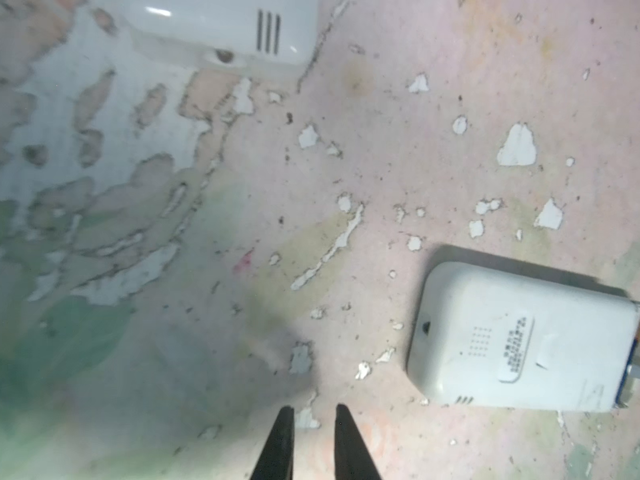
what's the real distance the spot at <422, 41> to the spot at <238, 271> Approximately 10.7 centimeters.
Compare the spot at <626, 136> with the spot at <485, 71>: which one is closer to the camera? Pretty sure it's the spot at <485, 71>.
Please determine whether the spot at <238, 271> is closer to the camera than the spot at <505, 69>. Write 1 for yes and 0 for no. 1
